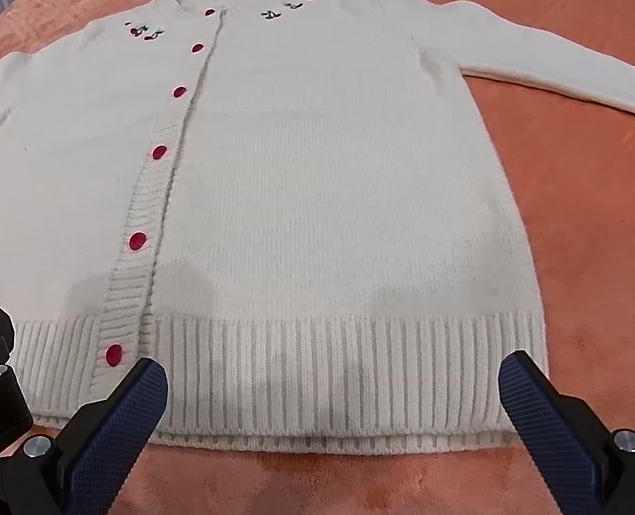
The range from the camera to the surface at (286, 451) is 7.3 inches.
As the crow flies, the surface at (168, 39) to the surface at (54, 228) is 10.5 inches.
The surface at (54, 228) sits 10.2 inches from the camera.
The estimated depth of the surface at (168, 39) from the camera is 15.6 inches.
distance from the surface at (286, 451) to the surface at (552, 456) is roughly 5.4 inches
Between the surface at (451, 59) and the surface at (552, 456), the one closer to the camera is the surface at (552, 456).
